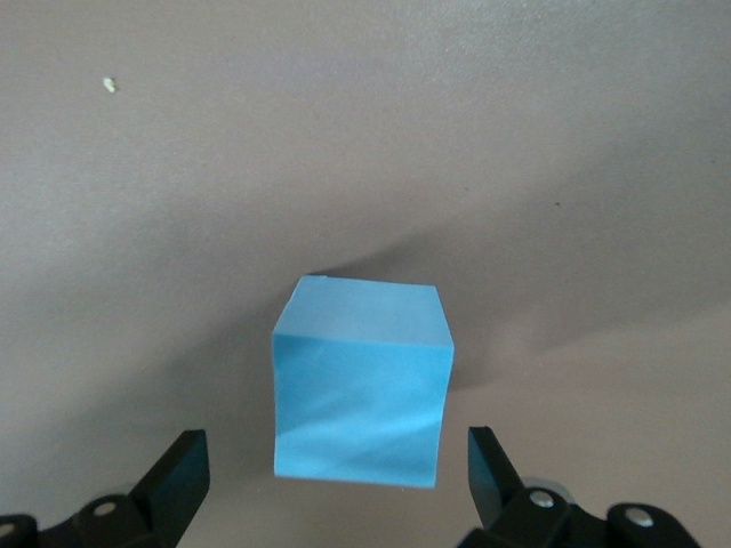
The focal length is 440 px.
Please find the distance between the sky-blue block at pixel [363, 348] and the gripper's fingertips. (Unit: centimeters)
5

